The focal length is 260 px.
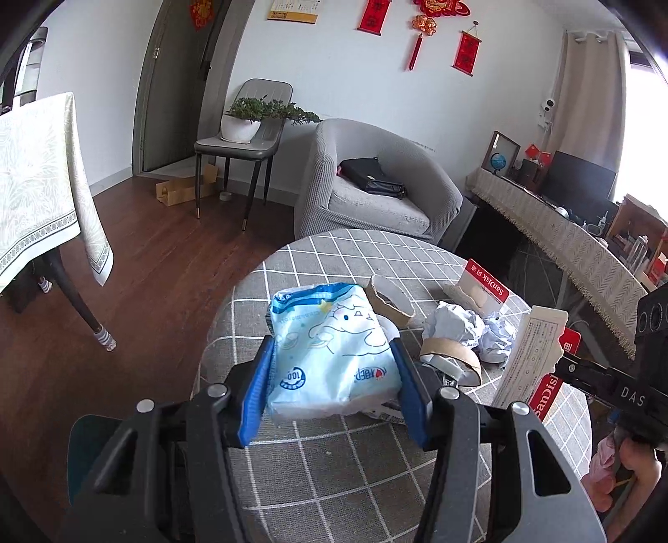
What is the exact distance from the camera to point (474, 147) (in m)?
1.360

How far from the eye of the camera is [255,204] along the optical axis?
1600 mm

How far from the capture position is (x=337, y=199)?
1.010 meters

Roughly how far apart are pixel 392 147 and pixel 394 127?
176 millimetres

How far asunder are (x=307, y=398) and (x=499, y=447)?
0.072 m

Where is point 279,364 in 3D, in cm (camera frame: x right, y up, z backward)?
(-2.2, -3.7, -10.1)

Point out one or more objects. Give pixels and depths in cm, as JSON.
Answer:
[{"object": "checked tabletop", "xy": [334, 480], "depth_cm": 11.5}, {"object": "pale blue wipes packet", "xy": [334, 355], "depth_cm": 10.3}]

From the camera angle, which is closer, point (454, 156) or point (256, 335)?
point (256, 335)

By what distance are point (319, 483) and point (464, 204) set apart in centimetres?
169.8

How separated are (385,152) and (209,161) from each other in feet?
4.017

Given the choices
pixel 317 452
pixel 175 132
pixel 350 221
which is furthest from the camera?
pixel 175 132

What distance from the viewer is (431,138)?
1.372m

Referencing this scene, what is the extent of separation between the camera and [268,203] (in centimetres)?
165.8

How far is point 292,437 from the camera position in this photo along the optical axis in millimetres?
132

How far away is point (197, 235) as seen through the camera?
1.165m

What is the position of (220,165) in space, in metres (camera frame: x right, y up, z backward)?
(-0.768, 0.767, -1.539)

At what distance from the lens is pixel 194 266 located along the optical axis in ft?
3.220

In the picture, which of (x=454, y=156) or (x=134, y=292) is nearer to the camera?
(x=134, y=292)
